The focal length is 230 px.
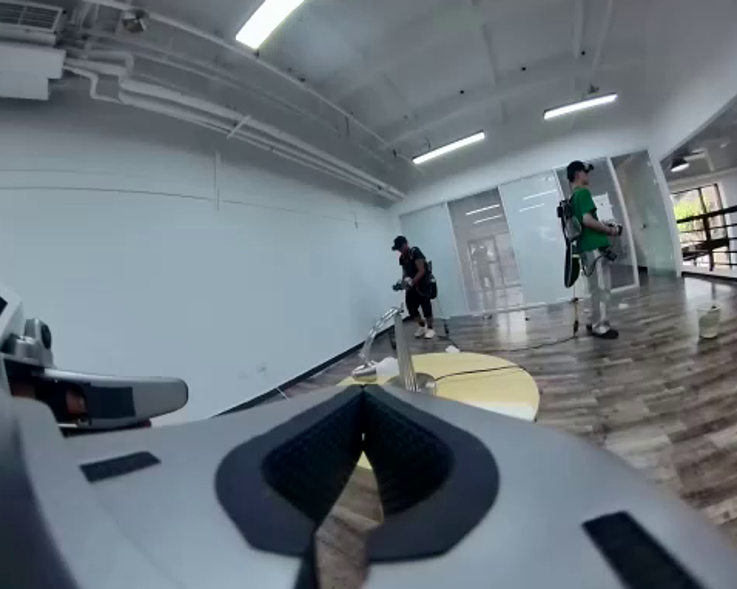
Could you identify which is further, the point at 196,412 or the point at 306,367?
the point at 306,367

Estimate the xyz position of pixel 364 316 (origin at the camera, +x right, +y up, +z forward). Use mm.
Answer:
(-65, -385, 3981)

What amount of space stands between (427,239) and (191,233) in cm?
438.0

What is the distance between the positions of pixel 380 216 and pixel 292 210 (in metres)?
2.43

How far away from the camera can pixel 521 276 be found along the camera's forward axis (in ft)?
13.35

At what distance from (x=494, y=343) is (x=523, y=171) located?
3.37 metres

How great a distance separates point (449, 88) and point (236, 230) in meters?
3.94

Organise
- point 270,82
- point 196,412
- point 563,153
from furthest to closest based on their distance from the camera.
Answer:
point 563,153, point 270,82, point 196,412

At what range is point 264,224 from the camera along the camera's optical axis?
2637 mm

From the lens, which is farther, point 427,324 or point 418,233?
point 418,233

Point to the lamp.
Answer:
(401,350)

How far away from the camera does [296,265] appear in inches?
117.39

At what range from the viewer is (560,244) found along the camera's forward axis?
11.764 ft

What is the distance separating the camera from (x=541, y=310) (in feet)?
12.02

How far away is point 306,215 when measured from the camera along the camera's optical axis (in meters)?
3.23

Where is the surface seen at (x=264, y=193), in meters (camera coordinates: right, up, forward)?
(-1.348, 1.292, 2.672)

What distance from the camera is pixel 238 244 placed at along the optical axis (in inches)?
91.76

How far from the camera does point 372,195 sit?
15.972ft
